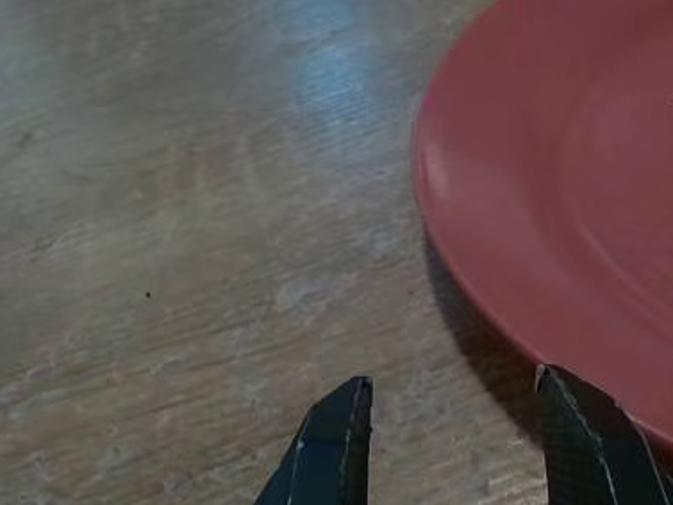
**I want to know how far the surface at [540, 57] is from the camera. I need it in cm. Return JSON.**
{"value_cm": 20.9}

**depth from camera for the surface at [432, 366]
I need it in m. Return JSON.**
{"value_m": 0.157}

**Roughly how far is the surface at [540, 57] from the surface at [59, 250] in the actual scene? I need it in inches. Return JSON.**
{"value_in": 6.1}

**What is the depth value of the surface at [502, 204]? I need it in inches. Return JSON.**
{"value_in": 6.5}

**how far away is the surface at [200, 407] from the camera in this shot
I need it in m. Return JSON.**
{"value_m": 0.169}

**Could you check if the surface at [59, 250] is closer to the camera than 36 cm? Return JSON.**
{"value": true}

